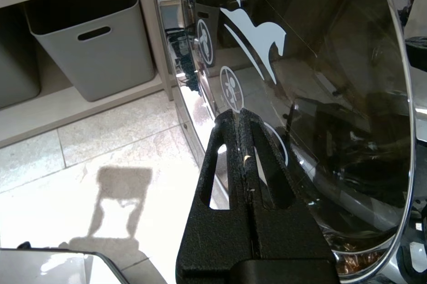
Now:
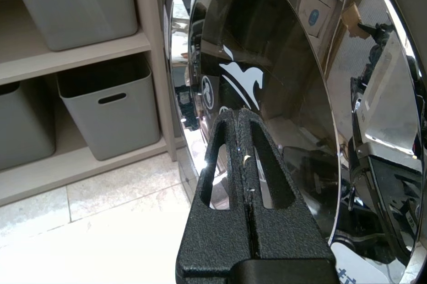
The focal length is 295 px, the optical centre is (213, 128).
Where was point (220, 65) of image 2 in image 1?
[222, 9]
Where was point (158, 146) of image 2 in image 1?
[153, 85]
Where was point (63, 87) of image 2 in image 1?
[33, 22]
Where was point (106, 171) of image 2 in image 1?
[99, 112]
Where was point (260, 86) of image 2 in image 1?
[281, 53]
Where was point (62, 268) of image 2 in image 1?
[61, 214]
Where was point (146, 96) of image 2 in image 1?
[134, 29]
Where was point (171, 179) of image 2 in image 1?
[169, 121]
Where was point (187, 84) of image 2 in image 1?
[181, 26]
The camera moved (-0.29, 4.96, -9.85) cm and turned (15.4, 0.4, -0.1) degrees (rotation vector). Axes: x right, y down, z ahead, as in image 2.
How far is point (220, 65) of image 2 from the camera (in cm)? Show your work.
In image 1: (222, 9)
Lens distortion: small
Corrected for the turn = (222, 9) rotated by (-15.4, -0.4, 0.1) degrees = (220, 94)
Disparity in y = 94 − 65 = 29 px
Pixels from centre = 94 − 128 = -34 px
Depth = (focal length × move down − pixels from centre × move ahead) / disparity = (295 × 4.96 − (-34) × (-9.85)) / 29 = (1463.2 − 334.9) / 29 = 1128.3 / 29 = 38.9 cm
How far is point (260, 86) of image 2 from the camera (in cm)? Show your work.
In image 1: (281, 53)
Lens distortion: small
Corrected for the turn = (281, 53) rotated by (-15.4, -0.4, 0.1) degrees = (277, 134)
Disparity in y = 134 − 86 = 48 px
Pixels from centre = 134 − 128 = 6 px
Depth = (focal length × move down − pixels from centre × move ahead) / disparity = (295 × 4.96 − 6 × (-9.85)) / 48 = (1463.2 − (-59.1)) / 48 = 1522.3 / 48 = 31.7 cm
